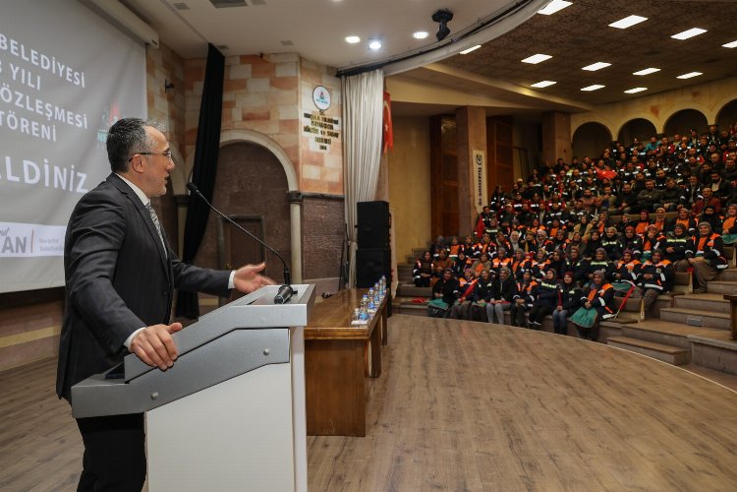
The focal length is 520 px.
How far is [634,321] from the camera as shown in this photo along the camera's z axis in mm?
6180

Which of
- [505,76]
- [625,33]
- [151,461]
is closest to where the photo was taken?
[151,461]

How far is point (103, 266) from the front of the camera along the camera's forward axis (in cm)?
111

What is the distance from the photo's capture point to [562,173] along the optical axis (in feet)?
40.9

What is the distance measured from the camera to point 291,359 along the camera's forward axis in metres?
1.12

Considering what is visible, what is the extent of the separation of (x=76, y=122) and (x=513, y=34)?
7130mm

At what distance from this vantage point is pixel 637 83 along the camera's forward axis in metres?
12.6

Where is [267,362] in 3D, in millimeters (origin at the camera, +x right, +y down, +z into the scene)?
(-202, 233, 1038)

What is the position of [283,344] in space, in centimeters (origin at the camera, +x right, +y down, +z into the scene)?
(-17, 20, 105)

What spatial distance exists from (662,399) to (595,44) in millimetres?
8154

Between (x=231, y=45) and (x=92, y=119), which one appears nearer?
(x=92, y=119)

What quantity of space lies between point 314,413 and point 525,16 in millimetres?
5516

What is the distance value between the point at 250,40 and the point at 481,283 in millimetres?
4800

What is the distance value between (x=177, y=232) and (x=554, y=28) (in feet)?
23.0

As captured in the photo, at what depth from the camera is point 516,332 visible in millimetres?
6148

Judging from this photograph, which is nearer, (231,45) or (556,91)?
(231,45)

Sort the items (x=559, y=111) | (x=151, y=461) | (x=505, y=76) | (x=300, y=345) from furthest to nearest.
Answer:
(x=559, y=111) → (x=505, y=76) → (x=300, y=345) → (x=151, y=461)

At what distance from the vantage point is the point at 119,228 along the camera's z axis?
1202 millimetres

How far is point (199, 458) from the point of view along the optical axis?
3.37 feet

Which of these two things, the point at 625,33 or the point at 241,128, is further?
the point at 625,33

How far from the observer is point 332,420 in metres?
2.95

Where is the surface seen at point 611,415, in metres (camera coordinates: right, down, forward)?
(1.48, 1.03, 3.15)

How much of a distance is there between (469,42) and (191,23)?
3.72 m
